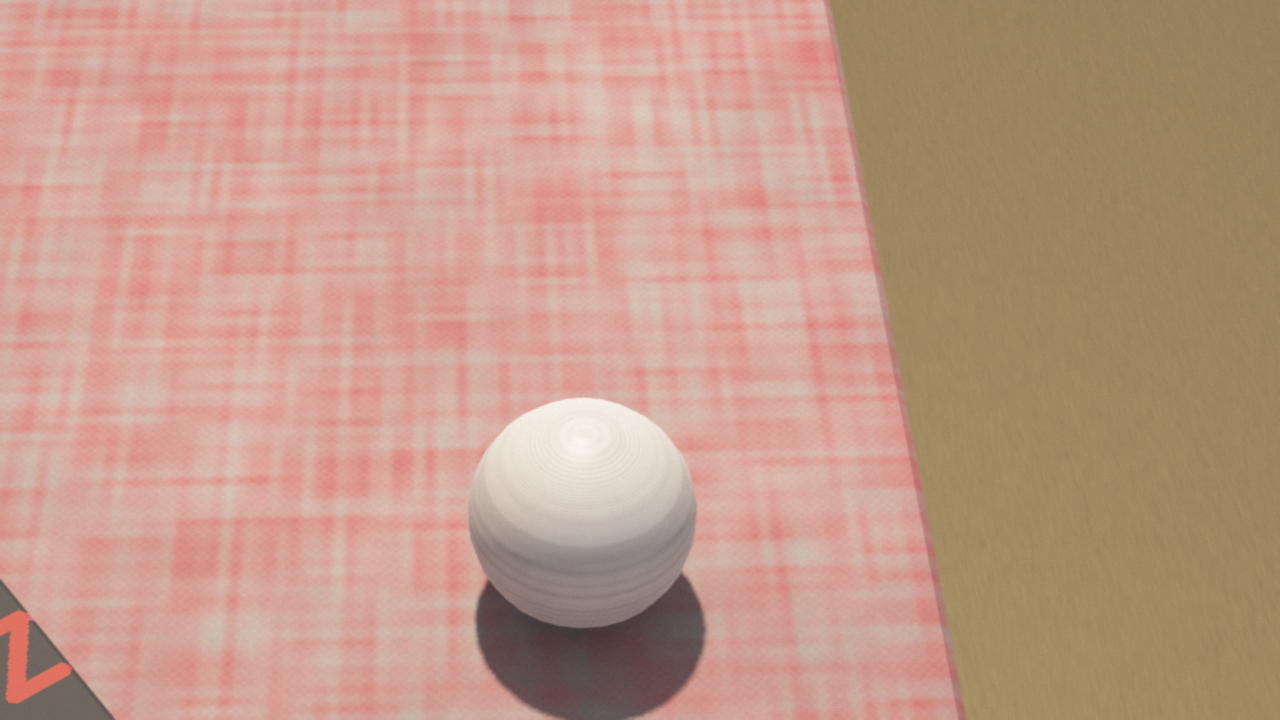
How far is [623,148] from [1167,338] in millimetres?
923

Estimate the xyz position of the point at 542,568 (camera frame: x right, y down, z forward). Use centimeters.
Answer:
(-1.8, 3.7, 43.6)

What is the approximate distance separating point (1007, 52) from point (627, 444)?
1228mm

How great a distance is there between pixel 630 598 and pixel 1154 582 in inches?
35.47

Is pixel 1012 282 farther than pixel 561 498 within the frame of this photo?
Yes

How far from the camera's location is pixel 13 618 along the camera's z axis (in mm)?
356

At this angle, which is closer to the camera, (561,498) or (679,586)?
(561,498)

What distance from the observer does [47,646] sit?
35.2cm

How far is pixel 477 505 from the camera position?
1.458ft

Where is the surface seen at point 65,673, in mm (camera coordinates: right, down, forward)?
(-83, 45, 349)

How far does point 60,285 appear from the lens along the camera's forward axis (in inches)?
20.63

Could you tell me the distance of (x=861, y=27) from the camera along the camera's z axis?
5.367 feet

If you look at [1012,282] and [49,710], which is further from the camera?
[1012,282]

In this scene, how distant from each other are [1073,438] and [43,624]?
979 mm

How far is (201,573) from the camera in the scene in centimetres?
46.8

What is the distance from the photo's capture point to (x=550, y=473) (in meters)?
0.43

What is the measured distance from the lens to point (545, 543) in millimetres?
434
